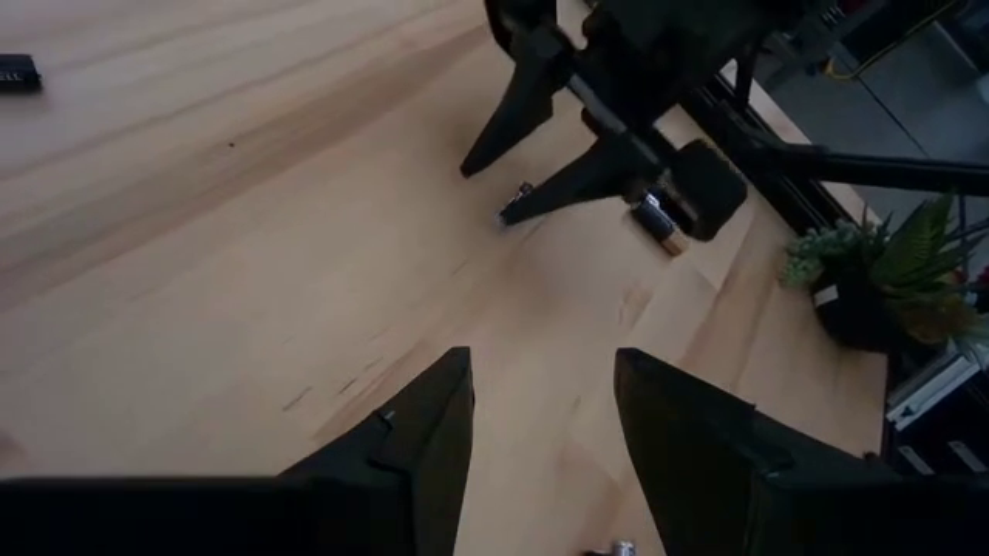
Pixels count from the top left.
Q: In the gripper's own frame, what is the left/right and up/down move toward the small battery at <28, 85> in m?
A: Left by 0.209 m; up by 0.062 m
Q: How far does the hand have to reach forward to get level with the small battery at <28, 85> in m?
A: 0.128 m
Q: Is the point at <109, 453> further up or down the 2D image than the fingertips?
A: Down
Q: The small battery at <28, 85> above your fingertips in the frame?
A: Yes
